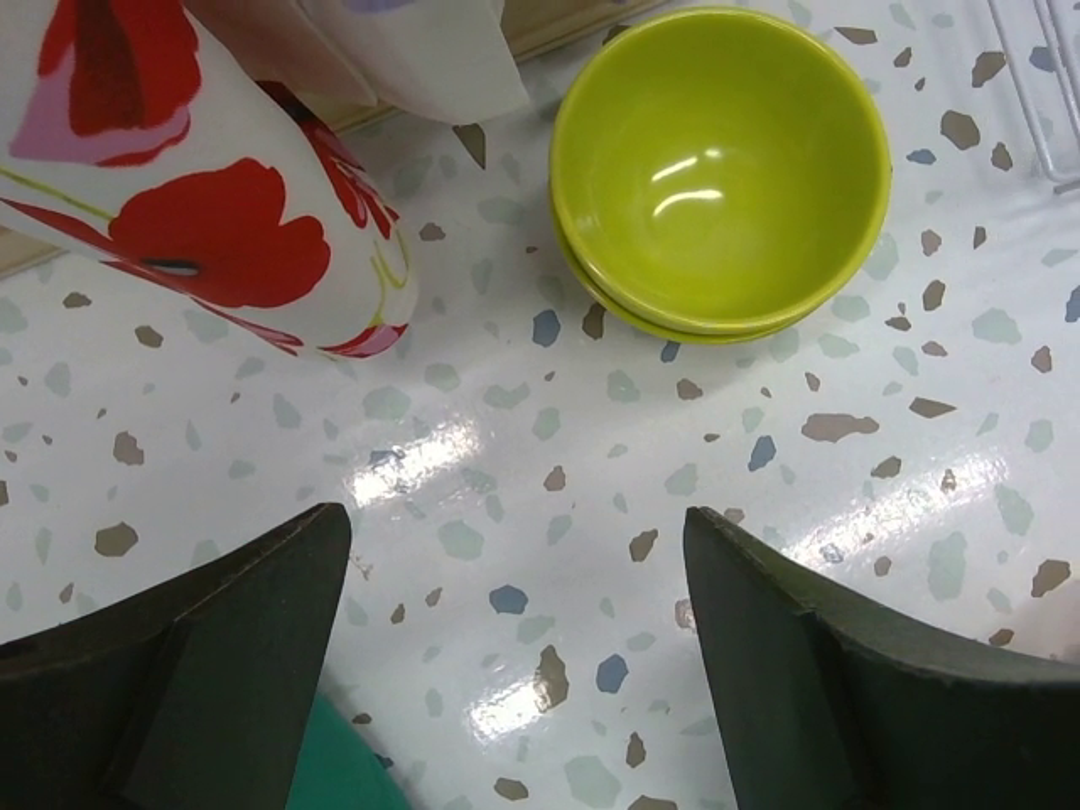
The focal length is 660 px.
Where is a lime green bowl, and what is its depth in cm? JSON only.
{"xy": [721, 169], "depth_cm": 25.1}
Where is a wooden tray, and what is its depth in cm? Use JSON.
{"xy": [537, 26], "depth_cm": 27.2}
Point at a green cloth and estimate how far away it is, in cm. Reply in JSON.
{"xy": [340, 772], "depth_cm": 24.4}
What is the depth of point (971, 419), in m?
0.269
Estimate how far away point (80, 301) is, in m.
0.291
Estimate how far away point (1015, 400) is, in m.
0.269
